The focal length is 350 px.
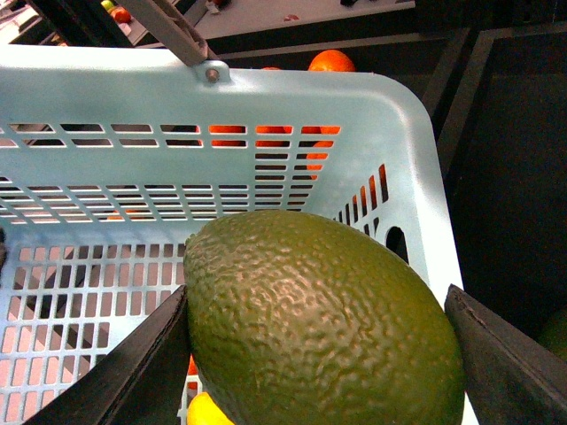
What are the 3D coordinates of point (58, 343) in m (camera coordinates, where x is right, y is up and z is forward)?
(-0.204, -0.114, 0.316)

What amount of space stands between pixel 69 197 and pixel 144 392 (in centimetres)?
25.9

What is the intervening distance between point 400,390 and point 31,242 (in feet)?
1.173

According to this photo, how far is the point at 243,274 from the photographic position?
78 millimetres

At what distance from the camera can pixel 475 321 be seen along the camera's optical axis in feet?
0.266

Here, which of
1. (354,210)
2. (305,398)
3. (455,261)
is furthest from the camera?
(354,210)

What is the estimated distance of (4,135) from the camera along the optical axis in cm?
20.1

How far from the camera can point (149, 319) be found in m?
0.081

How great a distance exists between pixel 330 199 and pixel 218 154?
0.335 ft

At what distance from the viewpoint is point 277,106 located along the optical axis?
0.630ft

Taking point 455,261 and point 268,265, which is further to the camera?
point 455,261

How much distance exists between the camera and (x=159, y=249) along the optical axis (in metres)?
0.347

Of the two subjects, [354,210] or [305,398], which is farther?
[354,210]

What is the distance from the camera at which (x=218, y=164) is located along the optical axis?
0.242 m

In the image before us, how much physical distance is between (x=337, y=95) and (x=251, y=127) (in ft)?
0.171

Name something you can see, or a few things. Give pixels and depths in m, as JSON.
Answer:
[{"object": "turquoise slotted plastic basket", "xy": [267, 98], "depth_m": 0.187}, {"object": "pebbled dark-green oval avocado", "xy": [319, 320], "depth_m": 0.070}]

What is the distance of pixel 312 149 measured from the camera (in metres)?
0.234

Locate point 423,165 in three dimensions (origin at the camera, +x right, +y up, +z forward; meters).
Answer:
(0.071, 0.026, 0.179)
